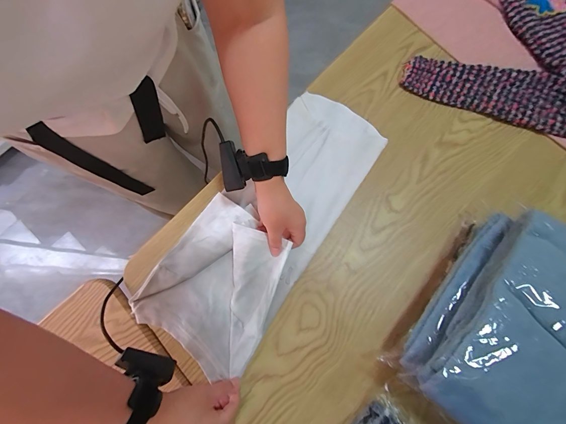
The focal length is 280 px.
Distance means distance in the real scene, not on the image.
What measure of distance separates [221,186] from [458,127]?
443 mm

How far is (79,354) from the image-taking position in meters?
0.291

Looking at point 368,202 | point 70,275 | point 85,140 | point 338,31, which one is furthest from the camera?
point 338,31

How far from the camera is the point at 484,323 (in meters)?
0.308

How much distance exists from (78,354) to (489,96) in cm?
72.1

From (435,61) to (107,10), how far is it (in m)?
0.553

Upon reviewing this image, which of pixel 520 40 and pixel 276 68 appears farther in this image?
pixel 520 40

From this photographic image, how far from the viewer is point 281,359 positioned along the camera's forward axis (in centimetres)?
42.7

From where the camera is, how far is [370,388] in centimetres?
41.2

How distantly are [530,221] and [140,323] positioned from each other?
22.22 inches

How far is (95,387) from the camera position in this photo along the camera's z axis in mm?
274

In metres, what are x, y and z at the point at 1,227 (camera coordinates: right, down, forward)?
(-1.267, 0.069, 1.272)

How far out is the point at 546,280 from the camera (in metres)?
0.312

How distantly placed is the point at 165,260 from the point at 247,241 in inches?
5.62

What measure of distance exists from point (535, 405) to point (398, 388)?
0.172 meters

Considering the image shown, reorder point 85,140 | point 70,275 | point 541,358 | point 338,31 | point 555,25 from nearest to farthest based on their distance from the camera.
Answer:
point 541,358 → point 85,140 → point 555,25 → point 70,275 → point 338,31

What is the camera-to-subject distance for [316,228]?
47.0 cm

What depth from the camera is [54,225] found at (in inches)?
50.74

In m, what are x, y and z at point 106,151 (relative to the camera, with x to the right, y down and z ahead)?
(-0.263, -0.090, 0.421)

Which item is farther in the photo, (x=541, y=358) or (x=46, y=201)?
(x=46, y=201)

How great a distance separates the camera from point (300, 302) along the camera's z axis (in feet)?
1.483

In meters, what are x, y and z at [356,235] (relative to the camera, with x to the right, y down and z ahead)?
(0.124, 0.039, 0.470)

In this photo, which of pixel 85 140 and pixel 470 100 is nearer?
pixel 85 140
